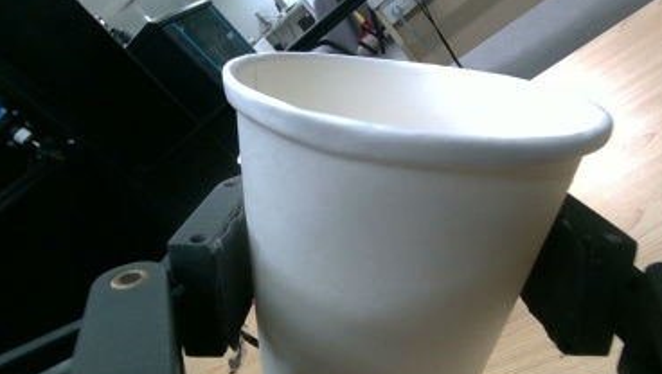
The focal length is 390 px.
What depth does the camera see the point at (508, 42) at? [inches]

80.4

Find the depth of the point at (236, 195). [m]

0.089

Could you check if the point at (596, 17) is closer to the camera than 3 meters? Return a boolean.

true

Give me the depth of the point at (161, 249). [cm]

144.3

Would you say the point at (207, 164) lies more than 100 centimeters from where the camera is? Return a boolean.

true

